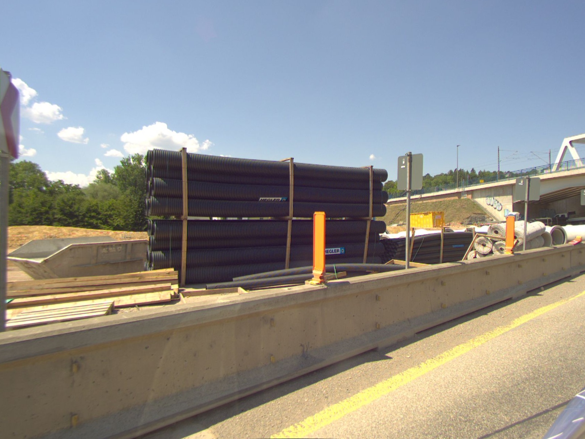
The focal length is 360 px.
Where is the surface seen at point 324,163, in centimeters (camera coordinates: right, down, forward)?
(79, -133, 899)

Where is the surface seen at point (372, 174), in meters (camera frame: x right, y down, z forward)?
(2.12, -1.15, 9.64)

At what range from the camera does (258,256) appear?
823 centimetres

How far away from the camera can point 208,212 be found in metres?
7.59

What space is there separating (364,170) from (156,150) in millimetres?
5131

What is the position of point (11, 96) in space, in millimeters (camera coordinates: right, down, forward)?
(-1914, -806, 2483)

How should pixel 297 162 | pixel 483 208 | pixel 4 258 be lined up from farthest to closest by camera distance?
pixel 483 208 > pixel 4 258 > pixel 297 162

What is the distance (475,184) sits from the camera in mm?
65008

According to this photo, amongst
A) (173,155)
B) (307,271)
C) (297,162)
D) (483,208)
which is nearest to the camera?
(173,155)

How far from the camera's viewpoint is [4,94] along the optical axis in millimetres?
2358

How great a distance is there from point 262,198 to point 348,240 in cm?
279

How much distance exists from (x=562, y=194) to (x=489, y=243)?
58.8 metres

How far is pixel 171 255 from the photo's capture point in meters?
7.38

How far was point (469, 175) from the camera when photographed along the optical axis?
231ft

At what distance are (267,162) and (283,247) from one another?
1958mm

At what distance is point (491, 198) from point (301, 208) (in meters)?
63.9

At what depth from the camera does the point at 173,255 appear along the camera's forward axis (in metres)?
7.42

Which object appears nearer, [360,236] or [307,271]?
[307,271]

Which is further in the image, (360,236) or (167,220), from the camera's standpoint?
(360,236)

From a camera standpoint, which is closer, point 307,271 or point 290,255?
point 307,271

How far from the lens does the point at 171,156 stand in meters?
7.22

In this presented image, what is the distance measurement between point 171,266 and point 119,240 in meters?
3.62

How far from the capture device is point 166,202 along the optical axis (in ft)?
23.5
